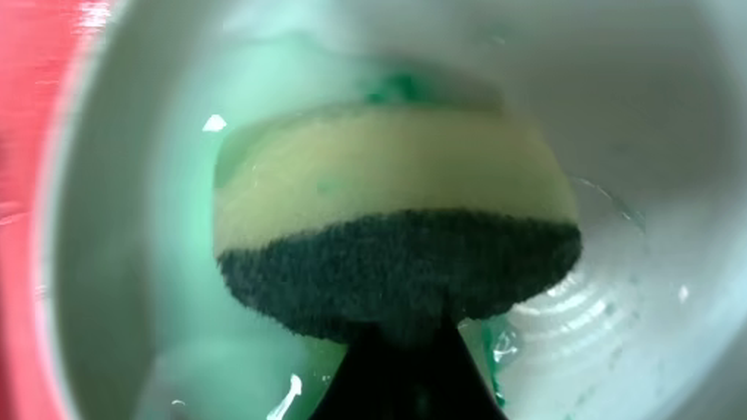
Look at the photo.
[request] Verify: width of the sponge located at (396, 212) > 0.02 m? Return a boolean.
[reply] true
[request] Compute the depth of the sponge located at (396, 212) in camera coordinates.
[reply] 0.087 m
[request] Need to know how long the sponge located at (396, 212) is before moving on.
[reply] 0.073 m
